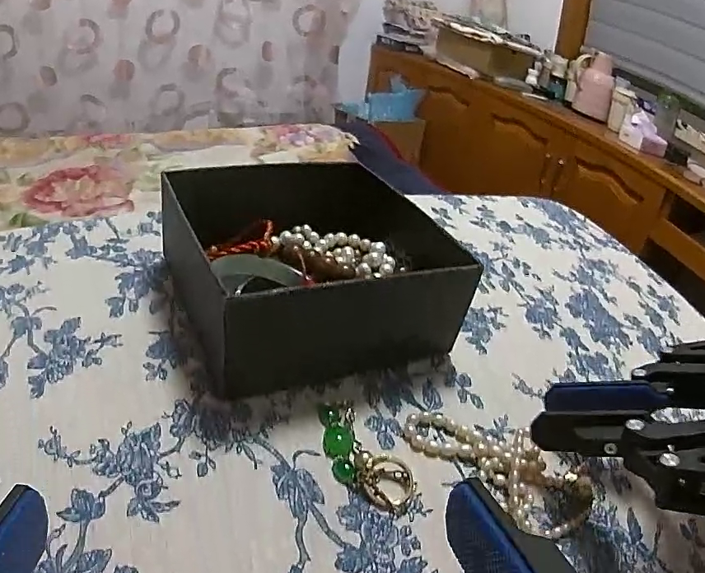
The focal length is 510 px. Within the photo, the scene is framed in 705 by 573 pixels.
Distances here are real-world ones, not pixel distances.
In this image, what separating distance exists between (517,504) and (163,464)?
14.7 centimetres

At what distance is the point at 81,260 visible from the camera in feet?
0.911

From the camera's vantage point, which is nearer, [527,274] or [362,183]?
[362,183]

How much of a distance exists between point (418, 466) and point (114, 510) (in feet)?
0.404

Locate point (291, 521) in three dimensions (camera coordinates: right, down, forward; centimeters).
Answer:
(-2.0, 8.5, 16.9)

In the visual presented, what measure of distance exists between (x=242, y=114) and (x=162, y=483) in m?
2.146

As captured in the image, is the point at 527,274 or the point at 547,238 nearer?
the point at 527,274

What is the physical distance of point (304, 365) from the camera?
218mm

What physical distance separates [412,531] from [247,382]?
9.2 centimetres

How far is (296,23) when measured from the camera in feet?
6.476

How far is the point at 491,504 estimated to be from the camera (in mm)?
99

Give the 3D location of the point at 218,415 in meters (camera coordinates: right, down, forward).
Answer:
(-0.056, 0.054, 0.203)

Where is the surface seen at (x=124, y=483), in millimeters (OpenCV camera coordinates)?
(-83, 73, 165)

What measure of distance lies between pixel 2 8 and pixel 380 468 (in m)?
2.063

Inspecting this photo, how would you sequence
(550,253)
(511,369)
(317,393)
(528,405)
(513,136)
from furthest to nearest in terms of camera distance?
(513,136) → (550,253) → (511,369) → (528,405) → (317,393)

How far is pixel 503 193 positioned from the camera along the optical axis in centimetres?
170.3

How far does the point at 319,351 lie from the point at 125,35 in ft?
6.482

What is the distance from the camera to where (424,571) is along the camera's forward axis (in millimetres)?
162

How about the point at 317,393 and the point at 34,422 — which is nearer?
the point at 34,422

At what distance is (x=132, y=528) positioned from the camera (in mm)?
150

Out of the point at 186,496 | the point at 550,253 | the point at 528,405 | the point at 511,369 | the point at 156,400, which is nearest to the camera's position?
the point at 186,496

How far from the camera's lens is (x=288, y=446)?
0.197 metres

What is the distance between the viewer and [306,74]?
212.8cm
